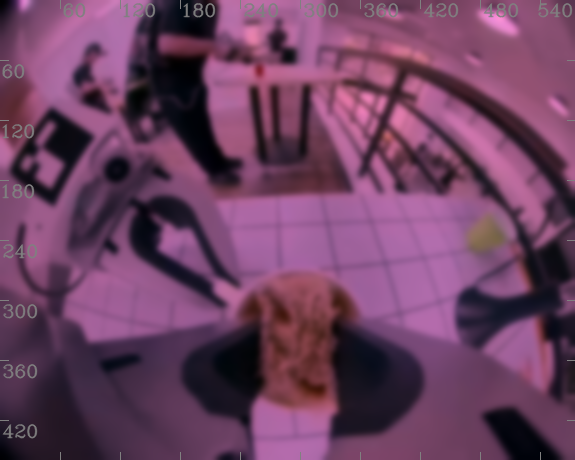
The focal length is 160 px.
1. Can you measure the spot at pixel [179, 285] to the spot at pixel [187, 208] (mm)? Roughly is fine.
59 millimeters.
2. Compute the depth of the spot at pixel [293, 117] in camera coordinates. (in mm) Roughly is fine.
2145 millimeters.
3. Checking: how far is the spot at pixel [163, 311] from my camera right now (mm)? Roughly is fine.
175 millimeters.
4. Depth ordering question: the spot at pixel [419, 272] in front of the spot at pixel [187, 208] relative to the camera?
Nope.
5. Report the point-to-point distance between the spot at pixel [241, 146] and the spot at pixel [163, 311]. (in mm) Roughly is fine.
1918 millimeters.
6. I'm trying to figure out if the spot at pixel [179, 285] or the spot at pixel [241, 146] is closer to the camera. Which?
The spot at pixel [179, 285].
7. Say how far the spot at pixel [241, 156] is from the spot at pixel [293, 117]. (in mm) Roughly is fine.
1143 millimeters.
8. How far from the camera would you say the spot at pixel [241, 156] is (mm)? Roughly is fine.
1645 millimeters.
